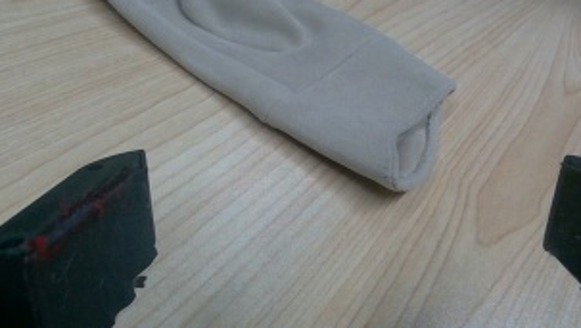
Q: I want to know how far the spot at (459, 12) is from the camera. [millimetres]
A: around 261 mm
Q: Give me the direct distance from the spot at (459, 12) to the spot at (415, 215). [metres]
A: around 0.174 m
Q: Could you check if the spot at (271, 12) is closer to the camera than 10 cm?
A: no
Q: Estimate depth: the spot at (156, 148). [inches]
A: around 6.0 in
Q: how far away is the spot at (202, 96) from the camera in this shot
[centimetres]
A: around 17.5 cm
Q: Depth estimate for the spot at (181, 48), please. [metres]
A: around 0.188 m
